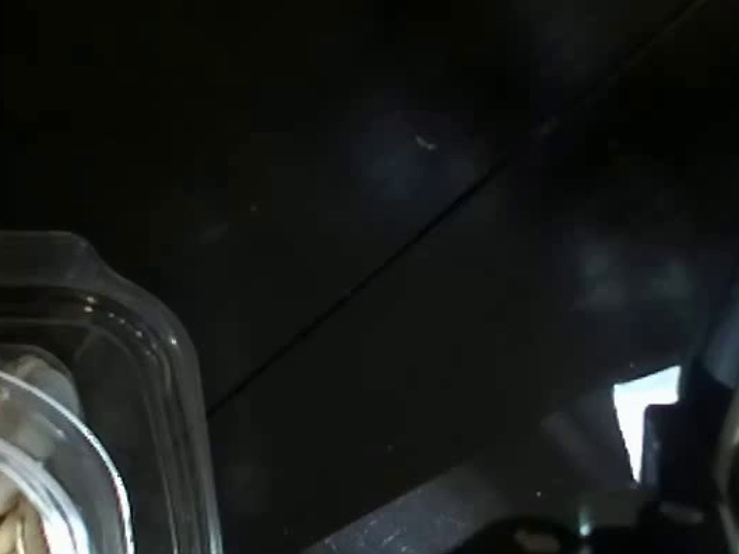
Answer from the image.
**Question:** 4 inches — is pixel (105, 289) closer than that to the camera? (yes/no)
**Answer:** no

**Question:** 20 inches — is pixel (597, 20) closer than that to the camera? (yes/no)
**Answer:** yes

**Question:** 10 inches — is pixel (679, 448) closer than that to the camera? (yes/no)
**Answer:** yes

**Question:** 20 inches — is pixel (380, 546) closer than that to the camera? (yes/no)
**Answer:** yes

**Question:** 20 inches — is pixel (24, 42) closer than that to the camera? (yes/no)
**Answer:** yes

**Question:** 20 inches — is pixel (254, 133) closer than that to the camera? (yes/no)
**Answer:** yes

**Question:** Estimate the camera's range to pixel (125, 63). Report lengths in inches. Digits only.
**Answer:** 8.5

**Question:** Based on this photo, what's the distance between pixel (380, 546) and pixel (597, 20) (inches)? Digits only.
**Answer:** 5.3

